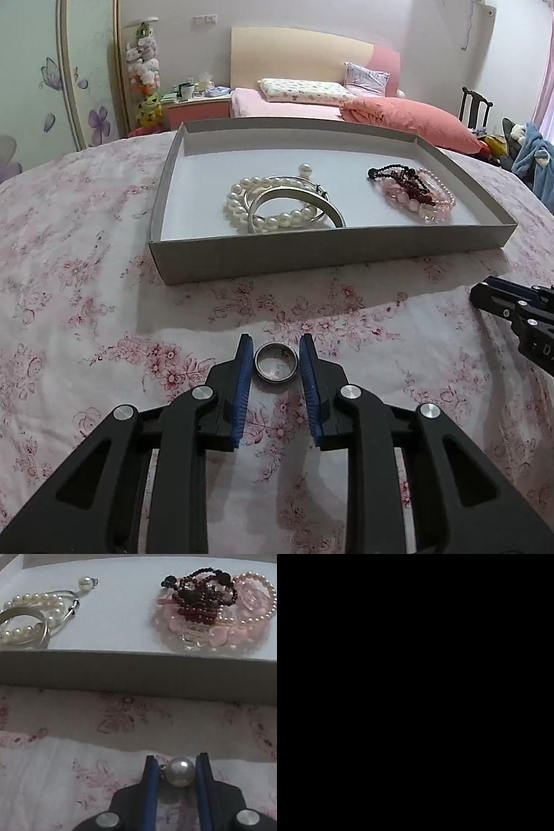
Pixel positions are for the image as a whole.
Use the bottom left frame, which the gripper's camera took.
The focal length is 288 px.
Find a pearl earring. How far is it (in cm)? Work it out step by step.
Pixel: (181, 773)
Edge pixels: (177, 757), (180, 787)
Span in the image = sqrt((180 - 177)**2 + (787 - 757)**2) = 30 px
True span ~ 1.3 cm
Depth = focal length * true span / span in the image = 288 * 1.3 / 30 = 12.5 cm
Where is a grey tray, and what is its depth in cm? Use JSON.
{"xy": [131, 680], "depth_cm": 14.6}
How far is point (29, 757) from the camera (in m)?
0.14
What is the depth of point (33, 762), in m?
0.13
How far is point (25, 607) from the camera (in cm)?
19.8
